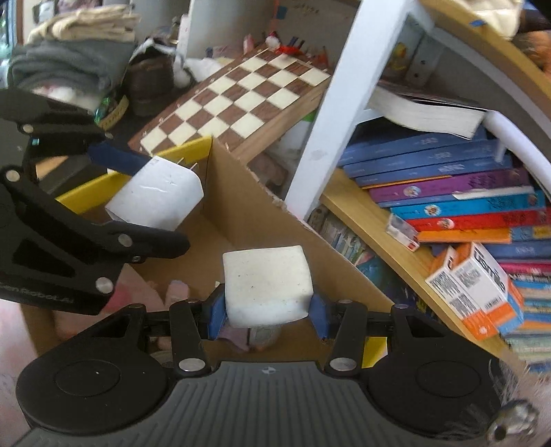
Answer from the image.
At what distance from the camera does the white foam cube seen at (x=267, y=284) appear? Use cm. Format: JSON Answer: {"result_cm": 13.2}
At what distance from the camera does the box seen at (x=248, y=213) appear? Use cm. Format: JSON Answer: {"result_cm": 24.7}
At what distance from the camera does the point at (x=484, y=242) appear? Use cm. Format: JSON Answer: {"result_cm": 23.6}
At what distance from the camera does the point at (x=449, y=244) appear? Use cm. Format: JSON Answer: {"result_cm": 29.1}
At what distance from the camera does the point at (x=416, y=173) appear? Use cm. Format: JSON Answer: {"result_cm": 29.5}
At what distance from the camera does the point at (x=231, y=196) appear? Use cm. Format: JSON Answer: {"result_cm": 25.3}
